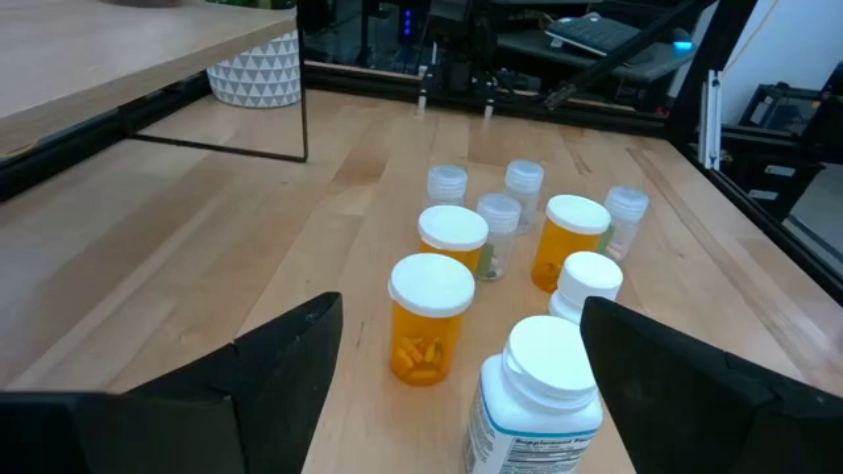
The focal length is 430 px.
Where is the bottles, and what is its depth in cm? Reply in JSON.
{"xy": [432, 317], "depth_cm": 22.9}
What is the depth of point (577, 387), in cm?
16.9
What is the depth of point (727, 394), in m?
0.061
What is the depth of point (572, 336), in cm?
19.2
